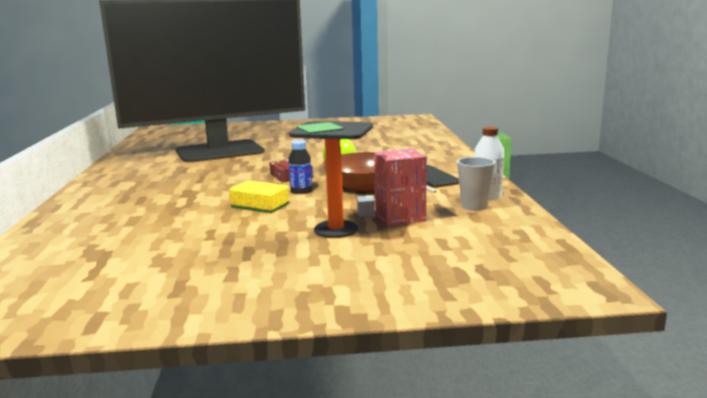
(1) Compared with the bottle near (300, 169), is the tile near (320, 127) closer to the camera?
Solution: Yes.
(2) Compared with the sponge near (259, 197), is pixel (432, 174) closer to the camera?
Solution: No.
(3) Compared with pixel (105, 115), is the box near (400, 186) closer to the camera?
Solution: Yes.
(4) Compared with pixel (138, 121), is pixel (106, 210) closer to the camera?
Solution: Yes.
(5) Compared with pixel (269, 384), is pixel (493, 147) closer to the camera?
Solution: Yes.
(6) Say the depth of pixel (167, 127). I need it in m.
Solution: 2.06 m.
